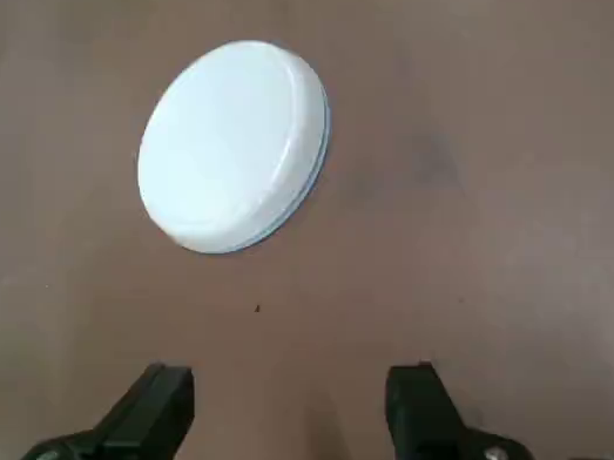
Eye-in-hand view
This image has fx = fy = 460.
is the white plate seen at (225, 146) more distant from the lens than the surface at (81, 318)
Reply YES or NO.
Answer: NO
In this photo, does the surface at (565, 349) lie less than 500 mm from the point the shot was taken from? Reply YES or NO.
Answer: YES
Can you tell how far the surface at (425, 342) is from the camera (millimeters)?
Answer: That's 264 mm.
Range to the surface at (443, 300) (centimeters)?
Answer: The surface at (443, 300) sits about 26.6 cm away.
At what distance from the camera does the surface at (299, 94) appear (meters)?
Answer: It's roughly 0.324 m from the lens.
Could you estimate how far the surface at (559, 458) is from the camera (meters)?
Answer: Estimated at 0.218 m.
